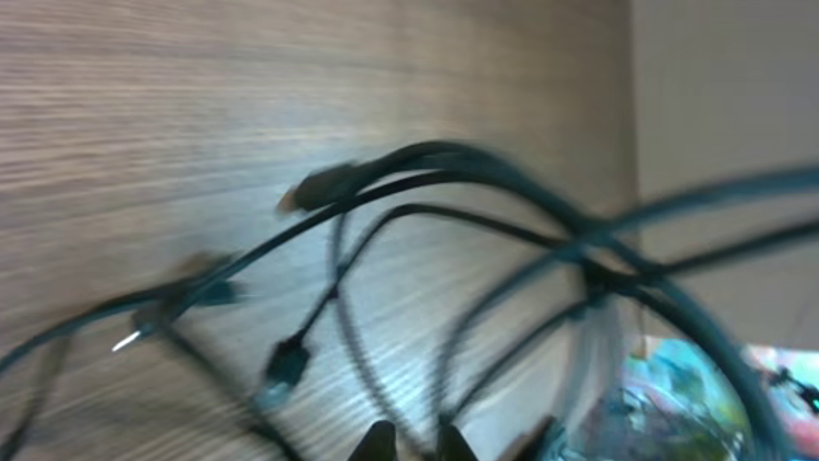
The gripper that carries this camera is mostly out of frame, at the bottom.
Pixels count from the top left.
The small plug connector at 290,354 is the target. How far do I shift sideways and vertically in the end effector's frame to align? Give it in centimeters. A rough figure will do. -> left by 8 / down by 10
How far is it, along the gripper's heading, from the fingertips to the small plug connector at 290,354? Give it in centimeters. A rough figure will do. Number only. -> 18
